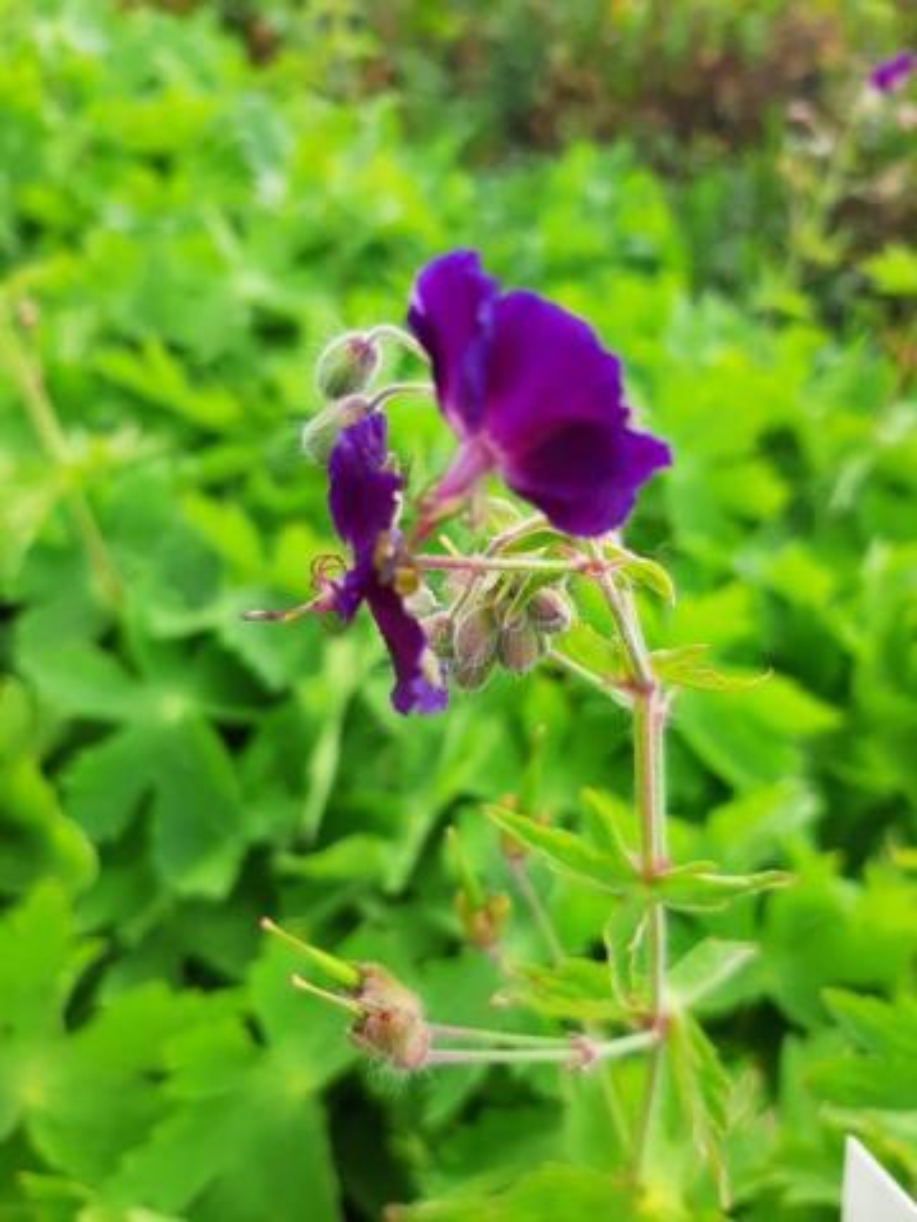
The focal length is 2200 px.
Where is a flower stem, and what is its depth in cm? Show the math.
Location: (648, 821)
Edges: (597, 546), (643, 1172)
Apparent size = √((643 - 597)² + (1172 - 546)²) = 628 px
Physical size ≈ 5.4 cm
Depth = focal length · physical size / apparent size = 2200 · 5.4 / 628 = 18.9 cm
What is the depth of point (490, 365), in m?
0.161
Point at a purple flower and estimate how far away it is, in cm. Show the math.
Location: (378, 558)
Edges: (350, 426), (413, 711)
Apparent size = √((413 - 350)² + (711 - 426)²) = 292 px
Physical size ≈ 2.1 cm
Depth = focal length · physical size / apparent size = 2200 · 2.1 / 292 = 15.8 cm
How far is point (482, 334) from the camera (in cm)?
15.8
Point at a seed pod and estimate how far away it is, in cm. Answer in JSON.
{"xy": [390, 1019], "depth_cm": 18.8}
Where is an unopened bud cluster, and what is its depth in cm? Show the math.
Location: (497, 635)
Edges: (436, 653), (571, 609)
Apparent size = √((571 - 436)² + (653 - 609)²) = 142 px
Physical size ≈ 1.1 cm
Depth = focal length · physical size / apparent size = 2200 · 1.1 / 142 = 17.0 cm
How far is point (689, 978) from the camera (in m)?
0.208
